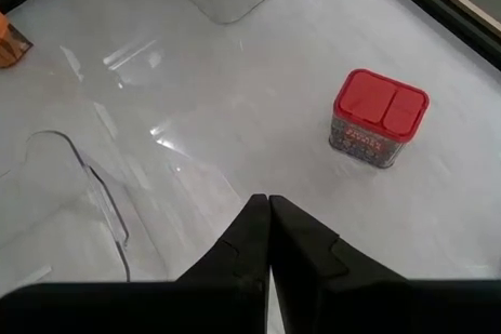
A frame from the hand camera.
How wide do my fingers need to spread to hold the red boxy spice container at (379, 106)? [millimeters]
Probably around 65 mm.
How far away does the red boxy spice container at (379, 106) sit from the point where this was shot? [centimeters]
Around 27.7 cm.
